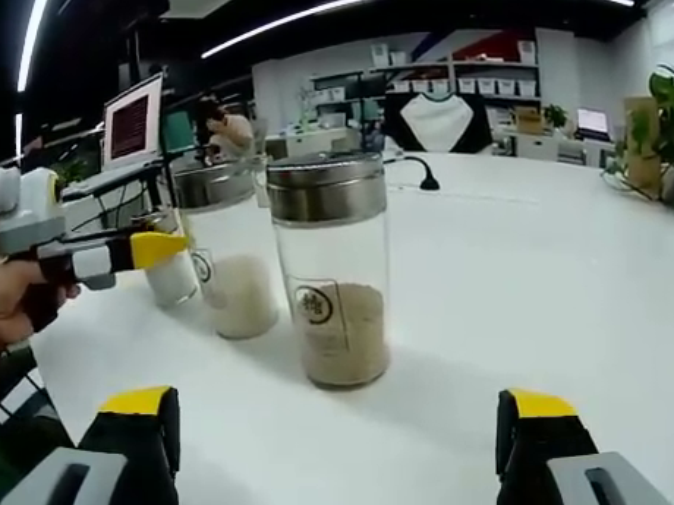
In the real world, how wide is the seasoning bottle seen at (327, 196)? Answer: about 1.9 inches
Estimate the camera's range to the laptop seen at (131, 116). Answer: about 26.7 inches
How far would I have to move to get from the laptop seen at (131, 116) to the seasoning bottle seen at (327, 196) in a straight line? Answer: about 35.4 inches
